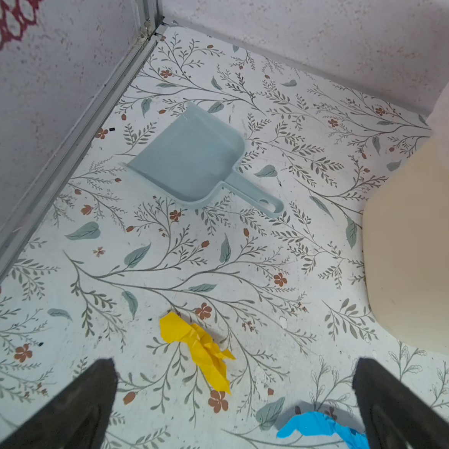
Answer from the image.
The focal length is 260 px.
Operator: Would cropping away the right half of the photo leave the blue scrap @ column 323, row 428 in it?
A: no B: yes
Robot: A
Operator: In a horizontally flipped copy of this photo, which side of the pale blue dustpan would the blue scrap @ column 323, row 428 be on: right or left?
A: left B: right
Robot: A
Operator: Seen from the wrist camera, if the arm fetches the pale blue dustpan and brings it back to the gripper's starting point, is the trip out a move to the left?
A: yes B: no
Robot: A
